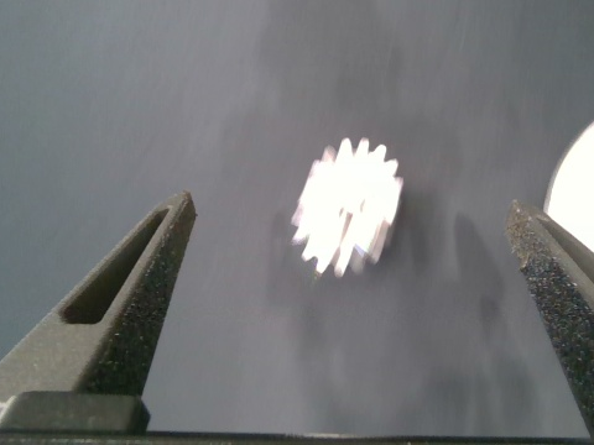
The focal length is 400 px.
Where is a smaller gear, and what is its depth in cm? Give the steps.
Pixel: (343, 218)
Edges: (303, 191), (391, 224)
Span in the image = sqrt((391 - 303)**2 + (224 - 191)**2) = 94 px
Actual span ~ 5.1 cm
Distance = focal length * actual span / span in the image = 400 * 5.1 / 94 = 21.7 cm
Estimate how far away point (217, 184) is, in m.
0.24
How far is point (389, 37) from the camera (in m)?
0.22
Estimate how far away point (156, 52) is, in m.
0.24
